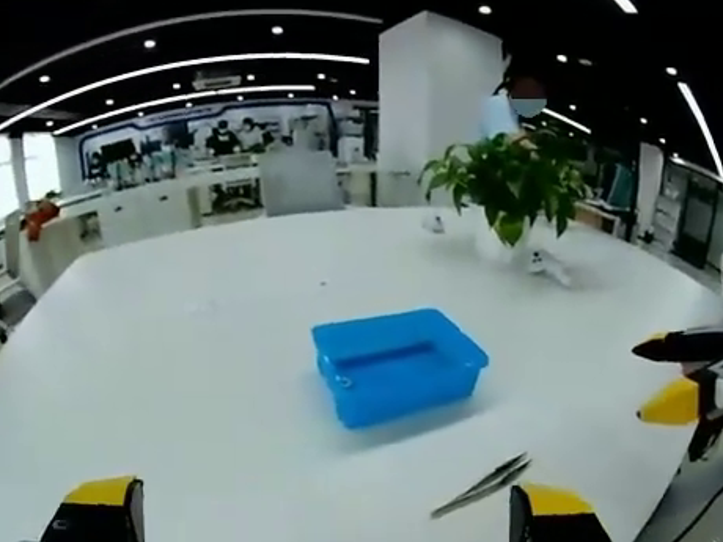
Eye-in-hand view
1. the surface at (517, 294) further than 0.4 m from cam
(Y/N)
Y
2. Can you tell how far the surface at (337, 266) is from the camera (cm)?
approximately 69.2 cm
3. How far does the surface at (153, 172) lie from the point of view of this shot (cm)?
approximately 420.9 cm
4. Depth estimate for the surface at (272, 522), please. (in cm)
approximately 19.8 cm
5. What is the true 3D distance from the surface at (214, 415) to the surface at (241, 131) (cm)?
approximately 521.2 cm
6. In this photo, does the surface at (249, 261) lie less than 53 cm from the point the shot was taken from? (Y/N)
N
